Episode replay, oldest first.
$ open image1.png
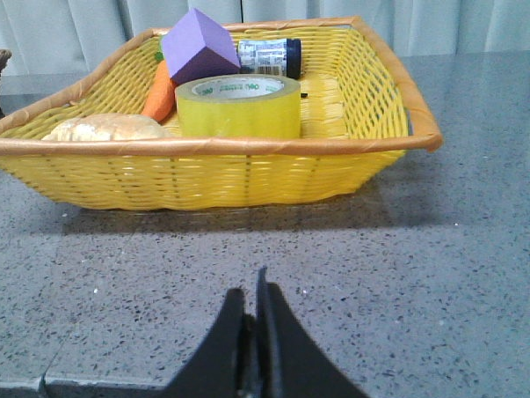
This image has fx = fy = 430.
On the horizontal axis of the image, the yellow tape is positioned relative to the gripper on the left.
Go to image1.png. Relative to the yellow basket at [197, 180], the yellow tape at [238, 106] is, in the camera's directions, 0.03 meters right, 0.06 meters up and 0.05 meters forward.
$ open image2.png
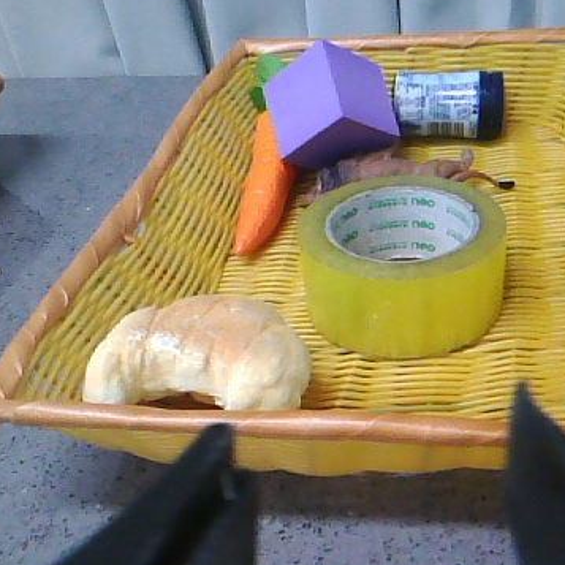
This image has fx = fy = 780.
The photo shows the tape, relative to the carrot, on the right.
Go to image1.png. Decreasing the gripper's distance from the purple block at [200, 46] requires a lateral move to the left.
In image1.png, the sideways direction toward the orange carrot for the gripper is left.
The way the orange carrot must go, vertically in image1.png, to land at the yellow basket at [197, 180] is down.
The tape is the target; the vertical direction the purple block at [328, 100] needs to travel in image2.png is down.
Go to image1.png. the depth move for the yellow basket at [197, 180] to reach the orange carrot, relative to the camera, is farther
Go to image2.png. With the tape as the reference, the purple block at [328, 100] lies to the left in the picture.
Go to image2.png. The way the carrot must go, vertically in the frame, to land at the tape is down.
